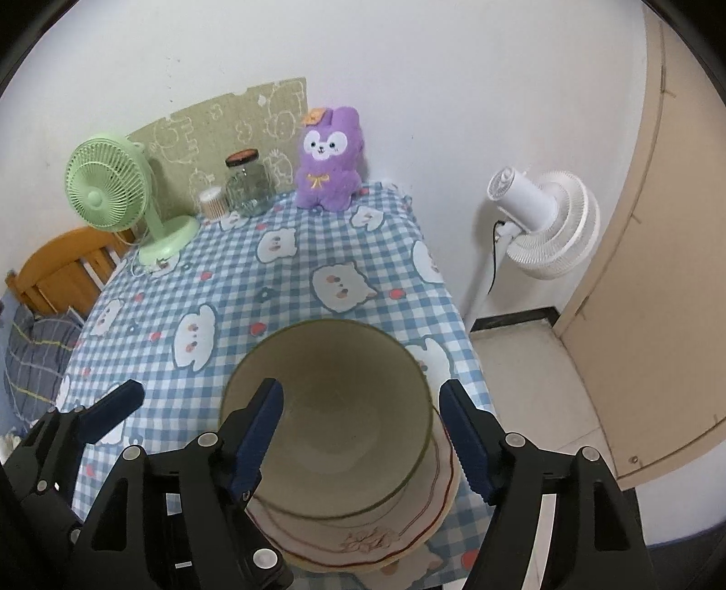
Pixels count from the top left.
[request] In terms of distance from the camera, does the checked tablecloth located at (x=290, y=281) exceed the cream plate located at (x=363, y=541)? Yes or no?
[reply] yes
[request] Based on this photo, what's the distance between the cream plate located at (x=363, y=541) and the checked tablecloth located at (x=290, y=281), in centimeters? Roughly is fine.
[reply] about 35 cm
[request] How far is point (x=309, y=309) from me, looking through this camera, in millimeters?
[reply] about 368 mm
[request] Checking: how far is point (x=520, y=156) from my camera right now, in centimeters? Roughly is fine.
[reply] about 61 cm
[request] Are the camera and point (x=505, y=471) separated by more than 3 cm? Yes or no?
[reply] yes
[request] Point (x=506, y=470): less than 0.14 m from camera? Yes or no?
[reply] yes
